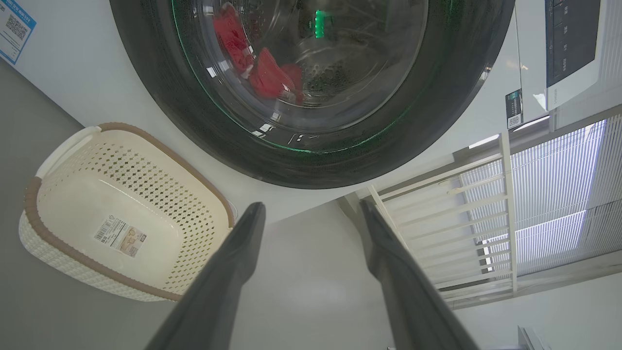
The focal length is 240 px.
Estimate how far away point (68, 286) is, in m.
0.341
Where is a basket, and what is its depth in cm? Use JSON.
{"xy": [126, 220], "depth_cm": 45.4}
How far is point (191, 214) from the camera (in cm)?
52.5
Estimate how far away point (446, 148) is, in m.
0.418
